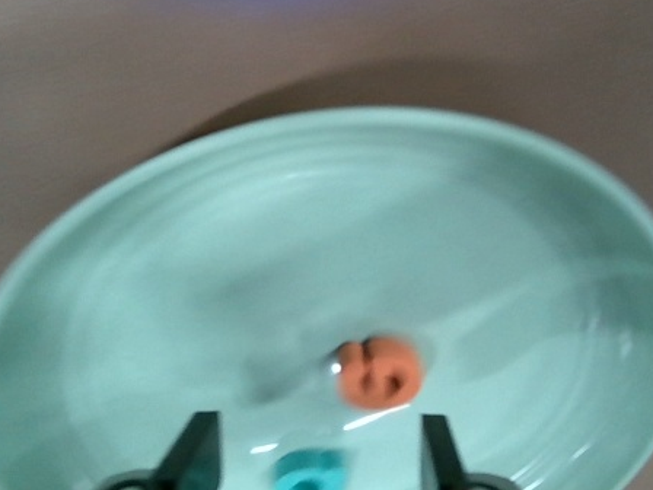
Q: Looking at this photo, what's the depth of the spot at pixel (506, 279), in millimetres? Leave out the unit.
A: 157
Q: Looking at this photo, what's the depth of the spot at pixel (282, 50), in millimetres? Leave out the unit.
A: 126
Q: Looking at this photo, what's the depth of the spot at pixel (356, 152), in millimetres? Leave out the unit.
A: 124
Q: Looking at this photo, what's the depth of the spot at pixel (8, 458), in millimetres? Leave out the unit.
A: 155
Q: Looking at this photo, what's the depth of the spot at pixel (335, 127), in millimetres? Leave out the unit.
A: 117
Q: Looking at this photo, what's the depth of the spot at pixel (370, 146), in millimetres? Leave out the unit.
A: 123
